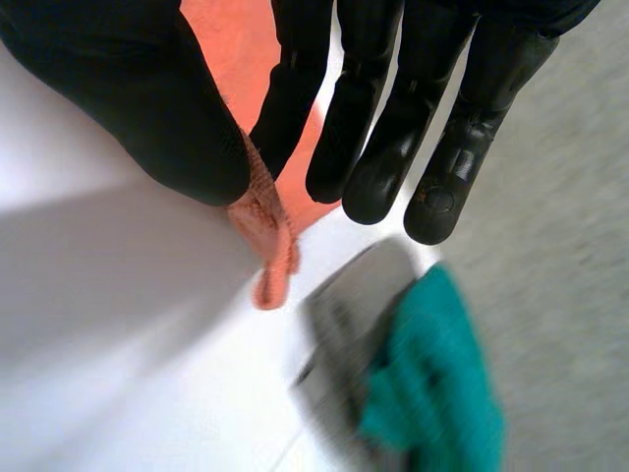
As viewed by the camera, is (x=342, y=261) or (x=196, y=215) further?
(x=342, y=261)

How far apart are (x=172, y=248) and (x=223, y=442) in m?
0.123

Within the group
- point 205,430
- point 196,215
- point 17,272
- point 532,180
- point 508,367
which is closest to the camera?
point 17,272

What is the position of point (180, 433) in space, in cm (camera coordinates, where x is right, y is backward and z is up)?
(-7.2, -21.2, -11.1)

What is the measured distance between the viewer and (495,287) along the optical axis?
668 mm

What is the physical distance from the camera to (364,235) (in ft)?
1.550

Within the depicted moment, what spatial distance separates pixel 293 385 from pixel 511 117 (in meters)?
0.514

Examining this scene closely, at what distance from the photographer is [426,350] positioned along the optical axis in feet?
0.770

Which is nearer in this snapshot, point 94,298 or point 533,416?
point 94,298

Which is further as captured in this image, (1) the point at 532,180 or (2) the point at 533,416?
(2) the point at 533,416

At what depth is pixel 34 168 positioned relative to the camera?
198mm

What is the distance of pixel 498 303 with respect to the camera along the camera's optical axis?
67.4cm

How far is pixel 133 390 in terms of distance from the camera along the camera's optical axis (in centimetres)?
20.0

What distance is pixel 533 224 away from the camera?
2.000 ft

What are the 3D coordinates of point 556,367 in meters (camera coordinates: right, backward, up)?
(0.423, -0.661, -0.232)

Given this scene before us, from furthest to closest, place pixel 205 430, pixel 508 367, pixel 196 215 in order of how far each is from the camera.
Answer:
pixel 508 367 → pixel 196 215 → pixel 205 430

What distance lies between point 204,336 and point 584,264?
0.601 metres

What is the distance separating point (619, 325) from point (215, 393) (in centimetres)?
64.9

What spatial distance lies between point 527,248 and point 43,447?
658mm

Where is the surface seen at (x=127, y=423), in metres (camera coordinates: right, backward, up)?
(-0.093, -0.193, -0.096)

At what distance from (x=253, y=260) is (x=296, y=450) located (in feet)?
0.463

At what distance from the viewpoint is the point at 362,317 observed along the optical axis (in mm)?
287

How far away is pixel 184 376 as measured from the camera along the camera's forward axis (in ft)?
0.740
